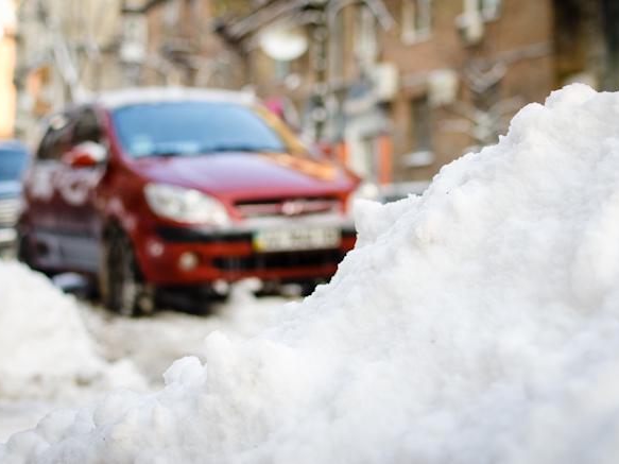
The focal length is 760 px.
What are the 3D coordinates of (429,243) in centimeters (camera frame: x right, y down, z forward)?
(25, 2, 157)

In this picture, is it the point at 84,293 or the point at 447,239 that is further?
the point at 84,293

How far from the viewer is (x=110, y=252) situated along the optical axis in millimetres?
5543

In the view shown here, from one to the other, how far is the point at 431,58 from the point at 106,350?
1596 centimetres

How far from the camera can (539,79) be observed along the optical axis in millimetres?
15836

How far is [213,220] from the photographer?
16.2 ft

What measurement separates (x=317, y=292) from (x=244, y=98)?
5.14m

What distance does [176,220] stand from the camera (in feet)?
16.2

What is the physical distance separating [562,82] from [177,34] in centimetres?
1726

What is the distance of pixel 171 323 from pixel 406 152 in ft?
50.5

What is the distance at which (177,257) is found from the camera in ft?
16.2

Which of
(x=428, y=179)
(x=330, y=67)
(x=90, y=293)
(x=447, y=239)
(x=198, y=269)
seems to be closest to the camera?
(x=447, y=239)

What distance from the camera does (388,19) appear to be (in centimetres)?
1868

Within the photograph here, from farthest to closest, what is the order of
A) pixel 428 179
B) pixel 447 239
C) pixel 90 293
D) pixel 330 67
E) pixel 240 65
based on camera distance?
pixel 240 65 > pixel 330 67 > pixel 428 179 > pixel 90 293 > pixel 447 239

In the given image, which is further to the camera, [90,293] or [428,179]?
[428,179]

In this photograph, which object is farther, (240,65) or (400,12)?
(240,65)

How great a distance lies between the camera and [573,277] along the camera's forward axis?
1320mm

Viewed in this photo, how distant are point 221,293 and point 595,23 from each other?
455 inches

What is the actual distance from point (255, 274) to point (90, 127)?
2.33 metres

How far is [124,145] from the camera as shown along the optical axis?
5.68 metres

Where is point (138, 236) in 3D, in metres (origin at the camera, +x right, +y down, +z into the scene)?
(-1.13, 0.03, 5.07)

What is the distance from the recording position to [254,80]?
2687 cm

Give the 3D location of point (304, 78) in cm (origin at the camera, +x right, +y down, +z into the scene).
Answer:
(-17, -490, 2433)
